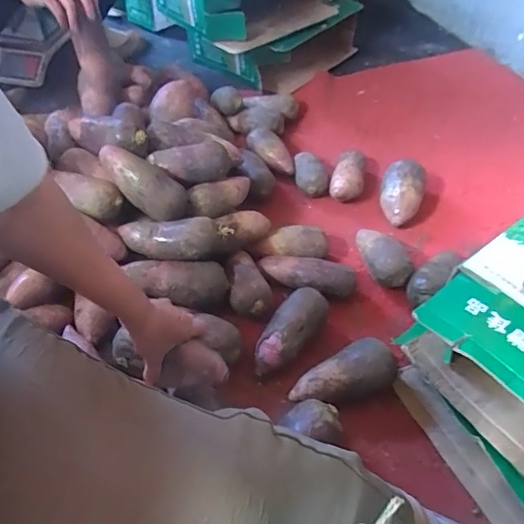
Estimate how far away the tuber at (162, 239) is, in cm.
80.8
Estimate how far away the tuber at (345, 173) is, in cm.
106.0
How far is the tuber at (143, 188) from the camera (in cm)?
82.5
